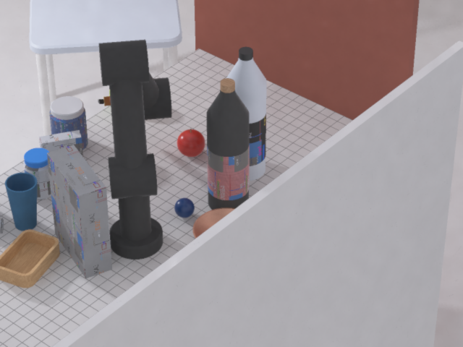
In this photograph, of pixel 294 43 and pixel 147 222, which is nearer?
pixel 147 222

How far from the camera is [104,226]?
9.592 feet

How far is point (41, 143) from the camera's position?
321.3cm

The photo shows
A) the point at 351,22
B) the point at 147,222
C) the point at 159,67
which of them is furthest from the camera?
the point at 159,67

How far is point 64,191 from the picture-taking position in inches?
115.34

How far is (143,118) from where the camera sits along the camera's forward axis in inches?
114.60

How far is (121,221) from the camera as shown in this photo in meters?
3.004

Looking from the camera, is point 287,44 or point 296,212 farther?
point 287,44

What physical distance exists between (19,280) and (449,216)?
1739 mm

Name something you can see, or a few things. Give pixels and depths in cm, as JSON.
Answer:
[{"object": "tray", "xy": [28, 258], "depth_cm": 302.4}, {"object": "jar", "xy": [38, 170], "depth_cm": 312.5}]

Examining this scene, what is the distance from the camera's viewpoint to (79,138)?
10.603ft

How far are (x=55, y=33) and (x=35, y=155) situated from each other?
3.904 ft

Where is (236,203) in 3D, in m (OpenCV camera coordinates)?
(0.010, 0.064, 3.121)

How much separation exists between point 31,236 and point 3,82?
191.2 cm

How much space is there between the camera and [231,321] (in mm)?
2780

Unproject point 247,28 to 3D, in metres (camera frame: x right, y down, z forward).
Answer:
(0.039, -0.343, 3.493)

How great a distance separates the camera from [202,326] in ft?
8.873

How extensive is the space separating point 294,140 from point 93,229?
62.5cm
